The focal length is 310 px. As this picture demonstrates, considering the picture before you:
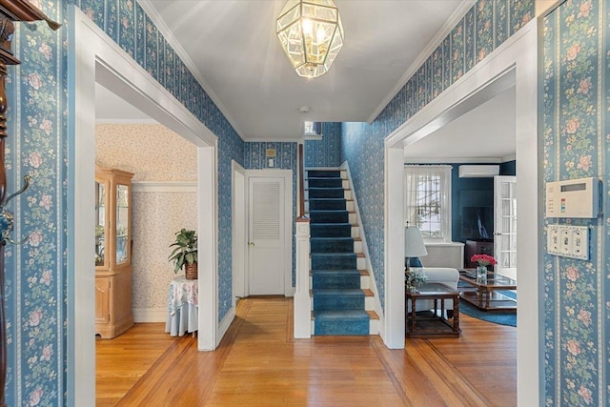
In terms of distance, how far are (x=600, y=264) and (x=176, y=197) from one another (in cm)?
386

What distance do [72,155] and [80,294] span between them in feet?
1.71

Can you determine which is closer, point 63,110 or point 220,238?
point 63,110

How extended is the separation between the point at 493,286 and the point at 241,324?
3362 millimetres

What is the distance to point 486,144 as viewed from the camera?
5.55 meters

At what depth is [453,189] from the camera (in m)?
6.93

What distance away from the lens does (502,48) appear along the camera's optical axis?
4.64ft

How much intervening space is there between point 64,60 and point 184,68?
4.19ft

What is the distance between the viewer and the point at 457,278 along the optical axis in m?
3.96

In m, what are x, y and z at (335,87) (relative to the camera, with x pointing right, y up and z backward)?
(0.28, 1.07, -2.86)

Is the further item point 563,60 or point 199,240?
point 199,240

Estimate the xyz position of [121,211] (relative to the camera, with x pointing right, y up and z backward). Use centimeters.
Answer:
(-213, -9, -362)

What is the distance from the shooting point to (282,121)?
3.96 m

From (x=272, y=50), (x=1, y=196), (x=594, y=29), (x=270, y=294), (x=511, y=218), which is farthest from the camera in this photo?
(x=511, y=218)

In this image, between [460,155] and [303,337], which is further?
[460,155]

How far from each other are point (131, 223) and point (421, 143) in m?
4.64

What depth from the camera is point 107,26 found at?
1.37 m

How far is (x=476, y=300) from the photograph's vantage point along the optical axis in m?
4.50

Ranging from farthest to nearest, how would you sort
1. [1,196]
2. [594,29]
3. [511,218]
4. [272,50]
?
1. [511,218]
2. [272,50]
3. [594,29]
4. [1,196]

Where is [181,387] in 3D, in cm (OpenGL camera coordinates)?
(-98, -145, -246)

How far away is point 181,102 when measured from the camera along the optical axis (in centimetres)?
227

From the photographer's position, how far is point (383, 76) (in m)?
2.67

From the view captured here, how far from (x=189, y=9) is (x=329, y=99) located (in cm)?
170
